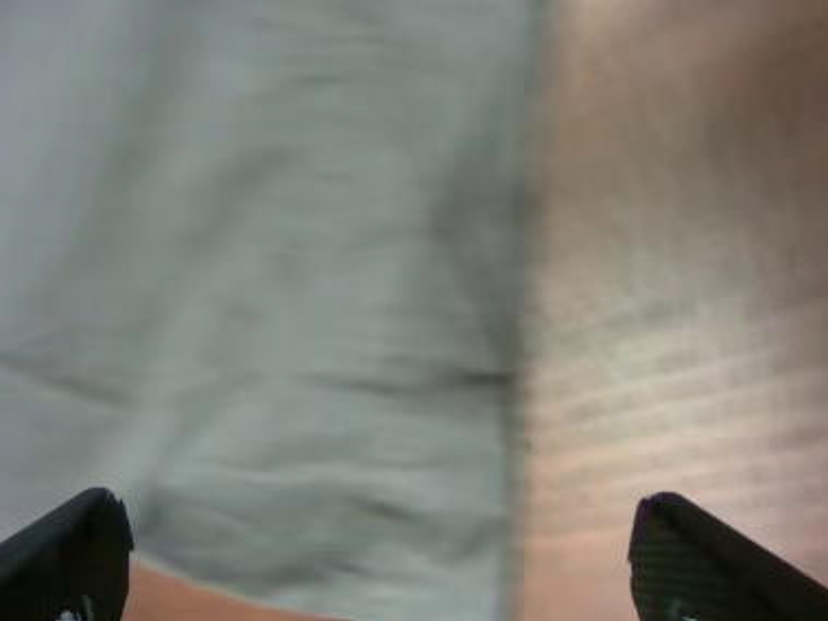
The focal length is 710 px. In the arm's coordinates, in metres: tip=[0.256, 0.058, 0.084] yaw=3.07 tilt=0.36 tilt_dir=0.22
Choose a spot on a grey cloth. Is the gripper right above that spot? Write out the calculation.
Grey cloth: at (105, 114)
Going straight down, the gripper lands at: (515, 225)
Error right in the picture ≈ -0.120 m
Error up in the picture ≈ 0.013 m
Picture right, in the arm's axes = (cos(yaw), sin(yaw)) = (cos(3.07), sin(3.07)) = (-0.997, 0.072)
Picture up, in the arm's axes = (-sin(yaw), cos(yaw)) = (-0.072, -0.997)
Move = error right × picture right + error up × picture up = -0.120 × (-0.997, 0.072) + 0.013 × (-0.072, -0.997) = (0.119, -0.022) m
New position = tip + move = (0.256, 0.058) + (0.119, -0.022) = (0.375, 0.036) m
Distance to move = √(0.119² + (-0.022)²) = 0.121 m
Lined up (within 0.02 m)? 0.121 ≥ 0.02, so no
